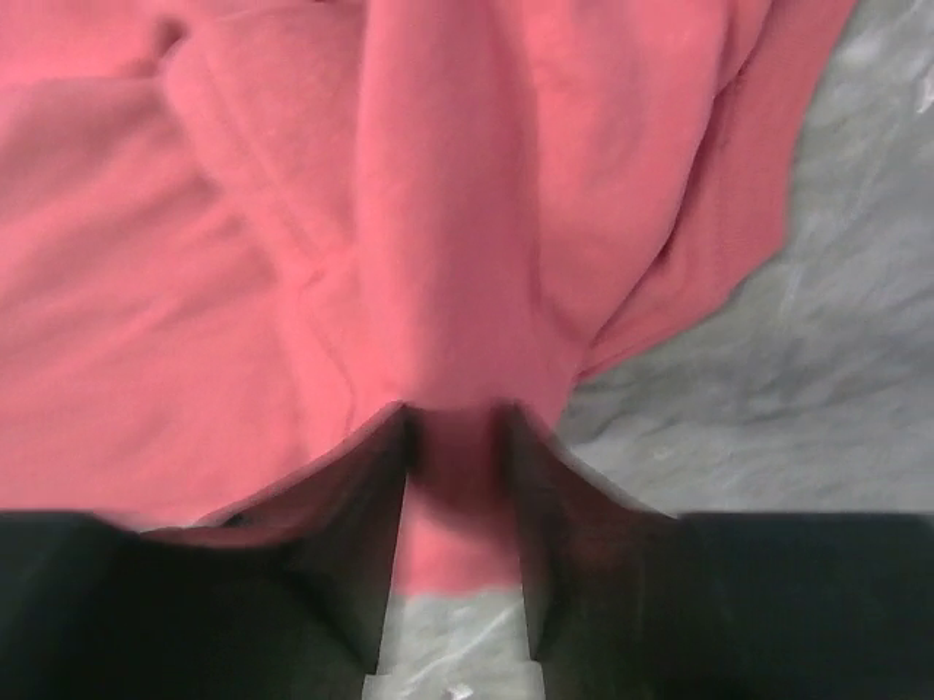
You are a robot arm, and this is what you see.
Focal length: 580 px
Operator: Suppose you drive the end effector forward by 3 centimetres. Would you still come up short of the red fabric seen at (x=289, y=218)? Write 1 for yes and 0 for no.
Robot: 1
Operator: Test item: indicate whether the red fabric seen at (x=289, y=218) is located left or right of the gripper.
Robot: left
